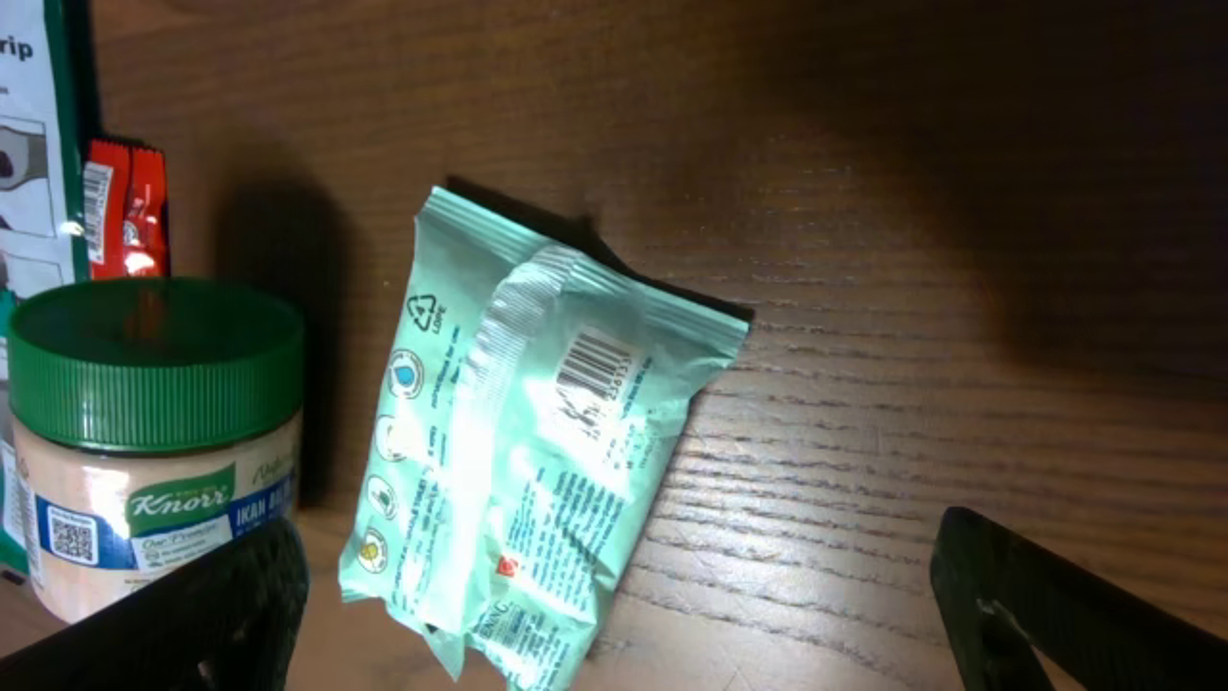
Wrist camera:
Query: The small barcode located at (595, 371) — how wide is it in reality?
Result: 1.4 centimetres
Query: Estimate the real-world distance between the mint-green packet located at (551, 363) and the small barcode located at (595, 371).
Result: 1.1 centimetres
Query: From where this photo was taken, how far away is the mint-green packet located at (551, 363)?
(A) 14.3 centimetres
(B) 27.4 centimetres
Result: (A) 14.3 centimetres
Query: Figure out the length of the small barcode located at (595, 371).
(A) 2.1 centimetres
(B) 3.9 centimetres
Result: (A) 2.1 centimetres
